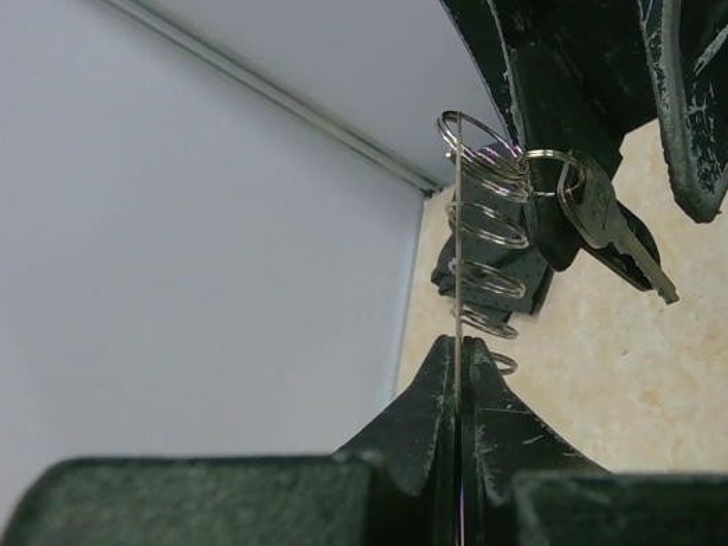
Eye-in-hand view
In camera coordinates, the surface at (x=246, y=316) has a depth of 852 millimetres.
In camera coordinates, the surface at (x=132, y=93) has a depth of 863 millimetres.
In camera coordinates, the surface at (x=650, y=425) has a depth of 521 millimetres.
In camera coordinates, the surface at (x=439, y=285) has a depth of 878 millimetres.
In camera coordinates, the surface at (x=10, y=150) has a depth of 763 millimetres.
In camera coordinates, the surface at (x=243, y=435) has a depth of 800 millimetres.
